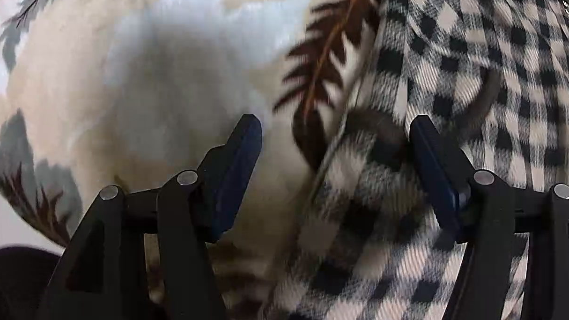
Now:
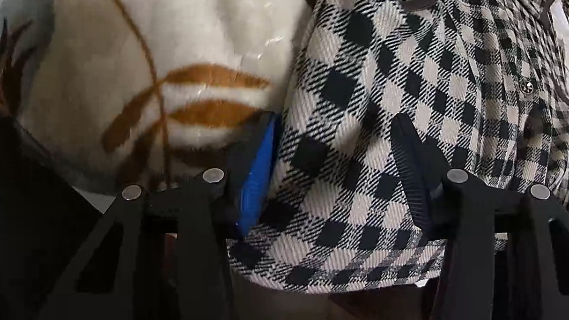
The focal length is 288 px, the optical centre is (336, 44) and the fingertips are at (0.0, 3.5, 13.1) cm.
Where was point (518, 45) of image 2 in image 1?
out of view
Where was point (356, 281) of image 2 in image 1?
out of view
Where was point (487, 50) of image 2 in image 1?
[561, 148]
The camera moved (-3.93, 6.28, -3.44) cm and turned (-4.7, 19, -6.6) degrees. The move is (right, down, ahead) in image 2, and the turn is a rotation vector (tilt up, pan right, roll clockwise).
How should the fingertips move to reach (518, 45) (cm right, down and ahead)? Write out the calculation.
In image 1: out of view, so can't triangulate
Depth ~ 24.9 cm
Right of the camera ~ 18.3 cm
Down from the camera ~ 0.1 cm
From the fingertips = (right, down, depth) - fingertips = (18.3, 0.1, 24.9) - (0.0, 3.5, 13.1) = (18.3, -3.4, 11.8) cm
If I closed now, would that point be between the fingertips? no
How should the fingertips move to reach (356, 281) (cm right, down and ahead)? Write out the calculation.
In image 1: out of view, so can't triangulate
Depth ~ 11.8 cm
Right of the camera ~ 1.1 cm
Down from the camera ~ 13.0 cm
From the fingertips = (right, down, depth) - fingertips = (1.1, 13.0, 11.8) - (0.0, 3.5, 13.1) = (1.1, 9.5, -1.3) cm
If I closed now, would that point be between the fingertips? no
